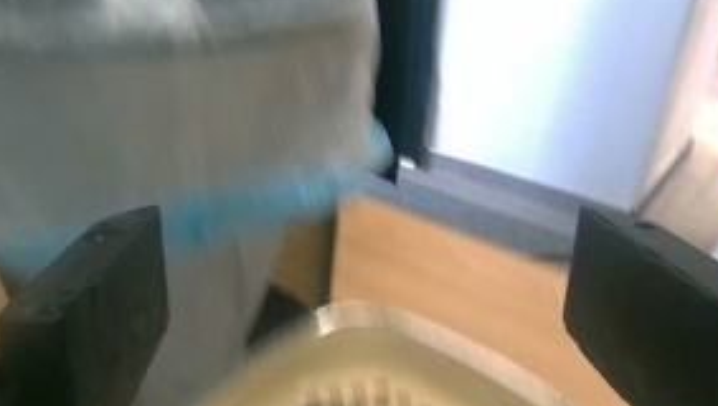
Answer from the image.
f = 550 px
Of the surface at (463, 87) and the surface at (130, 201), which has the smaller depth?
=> the surface at (130, 201)
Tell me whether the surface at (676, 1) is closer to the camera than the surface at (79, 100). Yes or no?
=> no
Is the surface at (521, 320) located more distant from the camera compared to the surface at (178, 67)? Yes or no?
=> yes
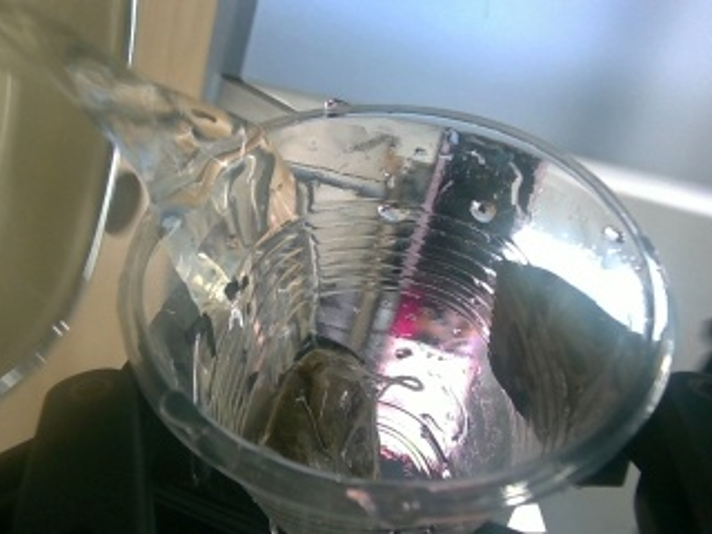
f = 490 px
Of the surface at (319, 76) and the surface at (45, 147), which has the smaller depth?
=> the surface at (45, 147)
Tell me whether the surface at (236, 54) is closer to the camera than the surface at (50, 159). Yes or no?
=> no
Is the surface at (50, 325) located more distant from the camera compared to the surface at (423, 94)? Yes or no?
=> no
